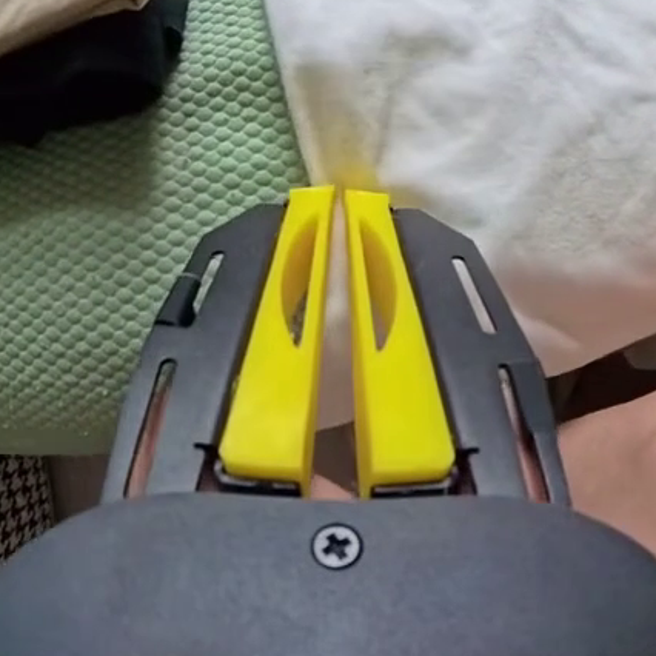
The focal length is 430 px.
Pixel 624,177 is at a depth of 16.6 cm.
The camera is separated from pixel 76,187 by 18.6 cm.
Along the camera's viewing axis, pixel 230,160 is 18.5 cm out.
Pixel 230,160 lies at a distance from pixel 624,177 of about 18.9 cm.
